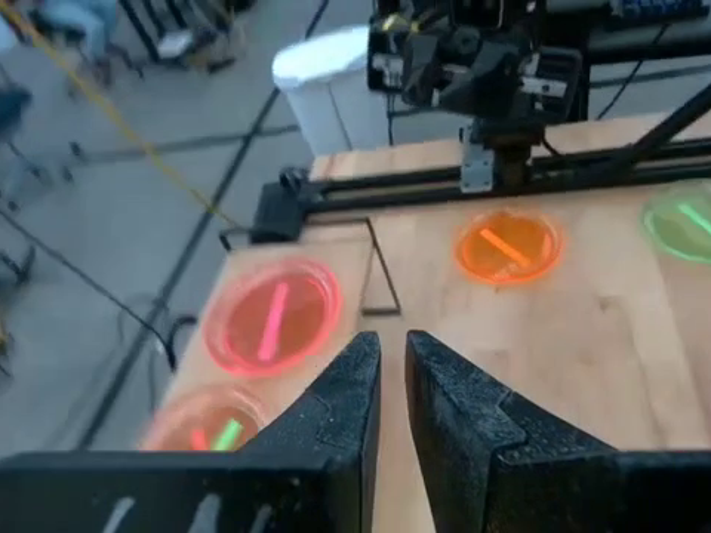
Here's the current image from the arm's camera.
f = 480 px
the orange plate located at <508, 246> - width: 15 centimeters
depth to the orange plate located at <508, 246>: 70 centimeters
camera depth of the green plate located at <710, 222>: 63 centimeters
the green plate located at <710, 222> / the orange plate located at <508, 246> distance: 26 centimeters
